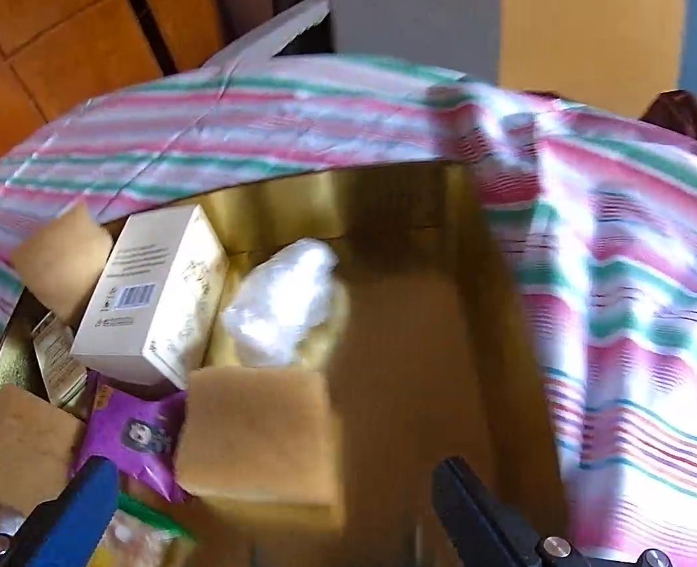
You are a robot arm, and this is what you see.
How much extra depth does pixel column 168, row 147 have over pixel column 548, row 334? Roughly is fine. Depth difference is 0.19 metres.
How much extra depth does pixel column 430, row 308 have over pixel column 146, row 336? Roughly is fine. Depth difference is 0.05 metres.
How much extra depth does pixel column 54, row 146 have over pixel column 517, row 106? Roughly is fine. Depth difference is 0.14 metres.
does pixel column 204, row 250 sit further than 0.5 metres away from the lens No
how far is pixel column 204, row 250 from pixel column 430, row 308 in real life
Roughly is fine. Close to 0.13 metres.
